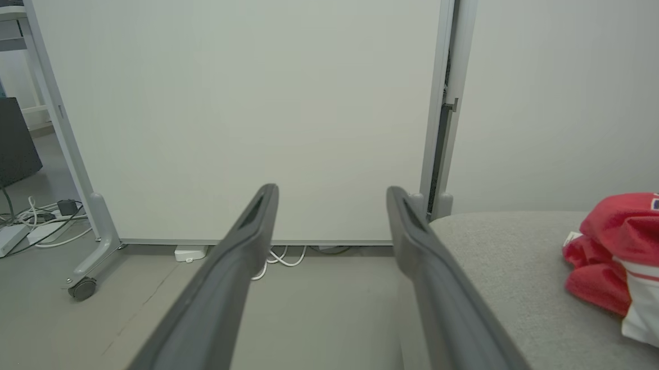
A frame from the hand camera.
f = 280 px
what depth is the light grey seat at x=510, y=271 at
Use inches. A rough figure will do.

13

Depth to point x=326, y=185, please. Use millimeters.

768

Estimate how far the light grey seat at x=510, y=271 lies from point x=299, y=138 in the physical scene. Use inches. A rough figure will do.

21

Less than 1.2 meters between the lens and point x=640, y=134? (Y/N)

Y.

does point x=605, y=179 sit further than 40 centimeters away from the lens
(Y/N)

Y.

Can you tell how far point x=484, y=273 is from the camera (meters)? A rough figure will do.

0.33

